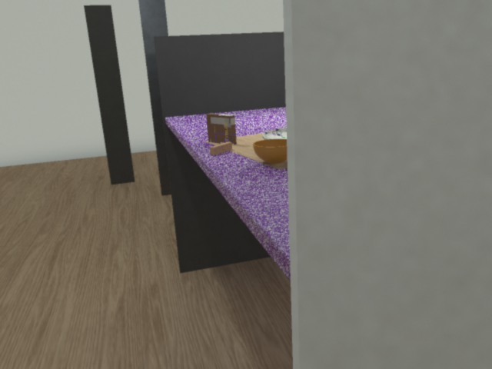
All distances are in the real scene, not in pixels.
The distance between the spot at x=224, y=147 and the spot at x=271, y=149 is 223 mm.
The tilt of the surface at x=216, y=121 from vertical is 0°.
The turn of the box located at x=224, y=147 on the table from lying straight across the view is 55°.
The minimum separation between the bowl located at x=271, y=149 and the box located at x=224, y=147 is 134 mm.
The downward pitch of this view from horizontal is 16°.
